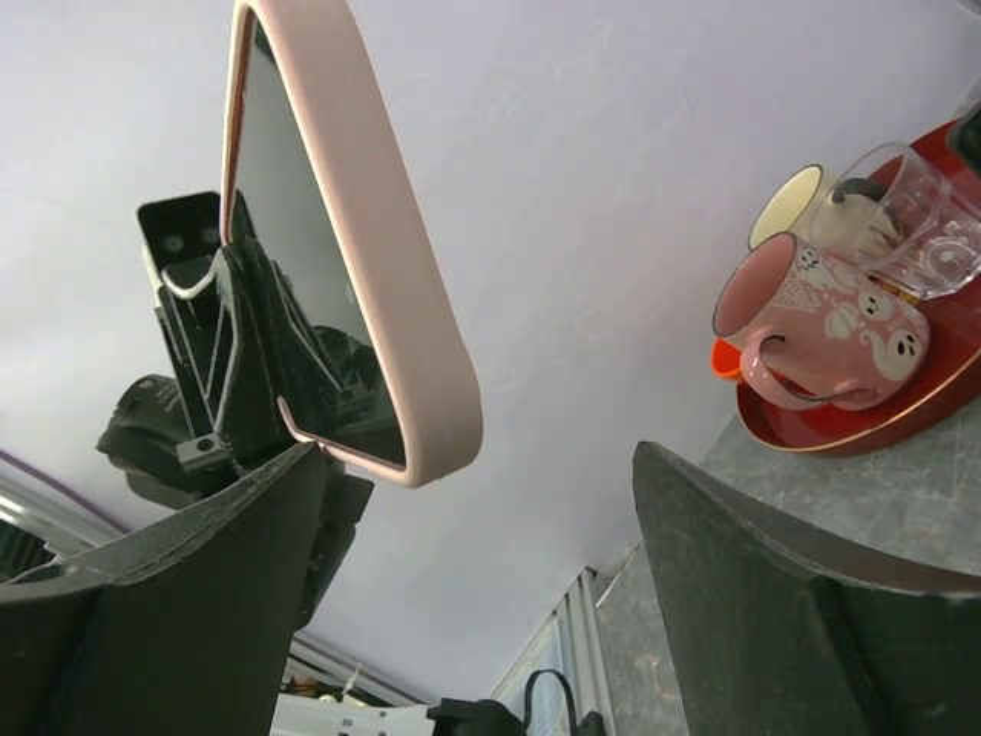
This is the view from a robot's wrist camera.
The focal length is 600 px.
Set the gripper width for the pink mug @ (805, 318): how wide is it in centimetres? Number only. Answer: 13.6
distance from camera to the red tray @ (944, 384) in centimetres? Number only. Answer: 34.8
